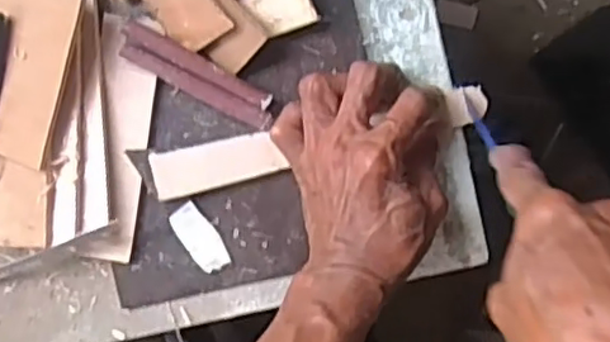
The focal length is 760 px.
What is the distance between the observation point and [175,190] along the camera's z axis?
474 millimetres

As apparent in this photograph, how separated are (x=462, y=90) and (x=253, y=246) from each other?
16.4cm

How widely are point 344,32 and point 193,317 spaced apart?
20.9 centimetres

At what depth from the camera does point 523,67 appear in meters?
1.02

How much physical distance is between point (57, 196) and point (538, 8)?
74.1 cm

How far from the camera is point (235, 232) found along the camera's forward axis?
0.48 metres

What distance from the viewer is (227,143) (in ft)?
1.54

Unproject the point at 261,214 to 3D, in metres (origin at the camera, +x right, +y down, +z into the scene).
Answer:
(-0.028, 0.027, 0.484)

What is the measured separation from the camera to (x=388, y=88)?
0.45 m

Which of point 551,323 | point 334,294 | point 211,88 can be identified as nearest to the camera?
point 551,323

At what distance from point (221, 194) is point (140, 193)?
5.1 centimetres

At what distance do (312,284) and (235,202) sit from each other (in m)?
0.09

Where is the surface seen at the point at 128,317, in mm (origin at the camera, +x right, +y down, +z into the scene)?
(-115, 95, 498)

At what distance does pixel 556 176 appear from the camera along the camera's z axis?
105.5 centimetres

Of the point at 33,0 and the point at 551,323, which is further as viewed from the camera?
the point at 33,0

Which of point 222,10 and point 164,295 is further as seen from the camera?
point 164,295

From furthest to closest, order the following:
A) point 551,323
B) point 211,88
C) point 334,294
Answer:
point 211,88, point 334,294, point 551,323

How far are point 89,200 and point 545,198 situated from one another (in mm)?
272

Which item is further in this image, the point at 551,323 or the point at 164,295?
the point at 164,295

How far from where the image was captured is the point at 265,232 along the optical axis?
485 mm

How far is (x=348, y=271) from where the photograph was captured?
16.34 inches

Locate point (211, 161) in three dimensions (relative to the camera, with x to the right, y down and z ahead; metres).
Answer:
(-0.059, -0.006, 0.471)

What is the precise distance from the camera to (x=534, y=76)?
3.342 feet
